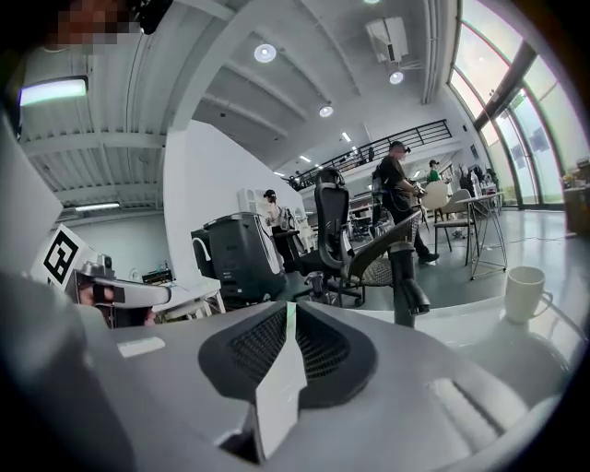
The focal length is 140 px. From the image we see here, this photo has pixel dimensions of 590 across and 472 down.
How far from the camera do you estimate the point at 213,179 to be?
7.836 feet

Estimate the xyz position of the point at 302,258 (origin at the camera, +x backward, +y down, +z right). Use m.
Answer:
(-1.153, 0.211, 0.087)

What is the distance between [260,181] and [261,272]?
267.3 cm

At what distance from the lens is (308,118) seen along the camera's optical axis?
512.7 centimetres

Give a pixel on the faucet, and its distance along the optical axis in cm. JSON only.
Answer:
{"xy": [403, 285], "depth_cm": 18.5}

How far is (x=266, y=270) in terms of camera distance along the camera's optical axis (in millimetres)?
1491

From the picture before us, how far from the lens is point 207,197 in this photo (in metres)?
2.24

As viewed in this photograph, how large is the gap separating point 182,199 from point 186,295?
1110 millimetres

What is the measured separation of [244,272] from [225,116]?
5.83 meters

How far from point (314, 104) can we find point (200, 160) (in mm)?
5162

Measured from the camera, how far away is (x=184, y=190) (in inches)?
51.22

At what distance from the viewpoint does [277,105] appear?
440.4 cm

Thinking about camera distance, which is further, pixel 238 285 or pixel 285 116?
pixel 285 116

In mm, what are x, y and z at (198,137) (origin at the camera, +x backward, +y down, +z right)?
(-2207, -1956, -1914)

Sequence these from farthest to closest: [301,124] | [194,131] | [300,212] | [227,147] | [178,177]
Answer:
[301,124] > [300,212] > [227,147] > [194,131] > [178,177]

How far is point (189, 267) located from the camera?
1220 millimetres

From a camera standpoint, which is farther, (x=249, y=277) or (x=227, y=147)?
(x=227, y=147)

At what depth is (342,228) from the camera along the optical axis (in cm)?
104.1

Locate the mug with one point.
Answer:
(526,293)
